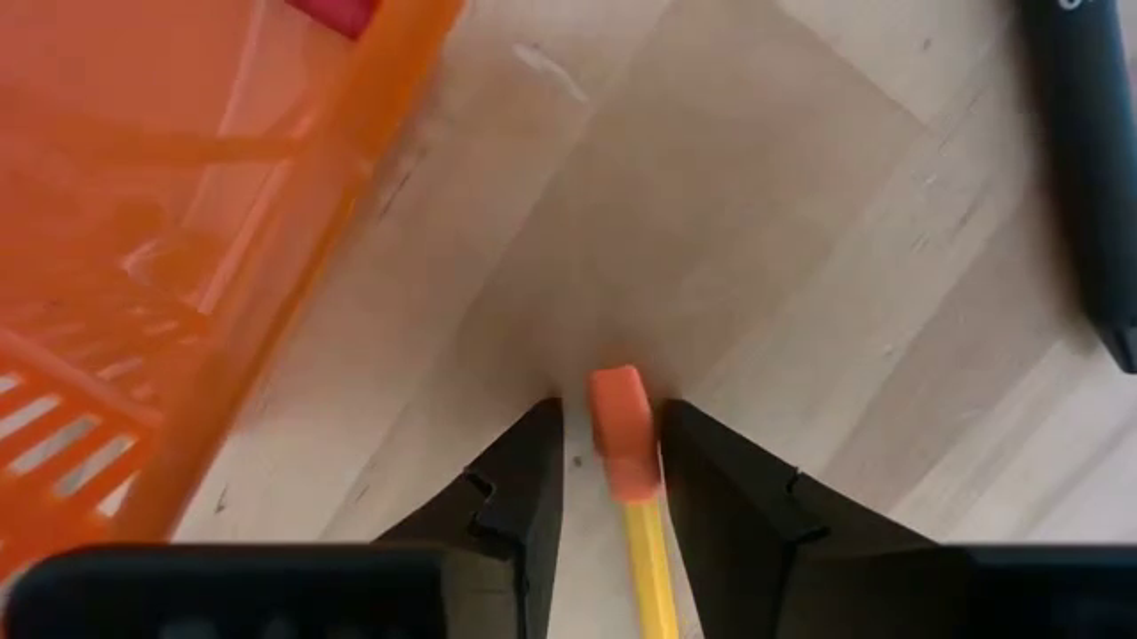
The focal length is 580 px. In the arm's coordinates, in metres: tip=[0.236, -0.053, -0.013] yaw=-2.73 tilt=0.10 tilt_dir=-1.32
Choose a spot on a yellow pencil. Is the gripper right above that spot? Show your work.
Yellow pencil: pixel (635, 515)
Going straight down, the gripper lands at: (619, 421)
Offset right in the image ≈ 0.003 m
Offset up in the image ≈ -0.019 m
Image right, in the arm's axes = (cos(yaw), sin(yaw)) = (cos(-2.73), sin(-2.73)) = (-0.916, -0.400)
Image up, in the arm's axes = (-sin(yaw), cos(yaw)) = (0.400, -0.916)
Move = offset right · image right + offset up · image up = 0.003 · (-0.916, -0.400) + (-0.019) · (0.400, -0.916) = (-0.010, 0.016) m
Goal = tip + move = (0.236, -0.053) + (-0.010, 0.016) = (0.226, -0.037) m
Distance to move = √((-0.010)² + 0.016²) = 0.019 m
Lined up (within 0.02 m)? 0.019 < 0.02, so yes
